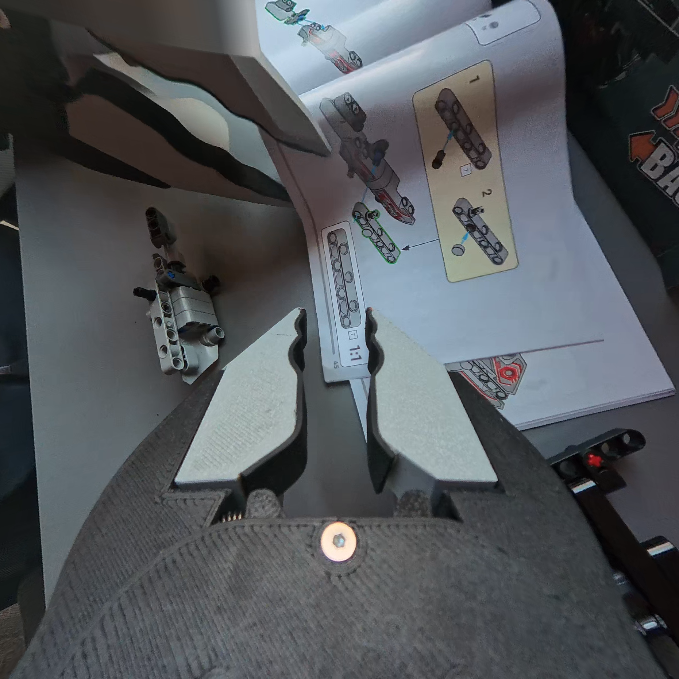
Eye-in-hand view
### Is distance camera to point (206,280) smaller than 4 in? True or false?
False.

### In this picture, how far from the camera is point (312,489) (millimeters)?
Its depth is about 152 mm.

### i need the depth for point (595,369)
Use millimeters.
Maybe 127 mm.

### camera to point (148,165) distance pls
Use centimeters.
It's about 13.8 cm away.

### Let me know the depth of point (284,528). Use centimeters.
5.1 cm.

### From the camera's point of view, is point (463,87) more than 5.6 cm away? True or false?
True.

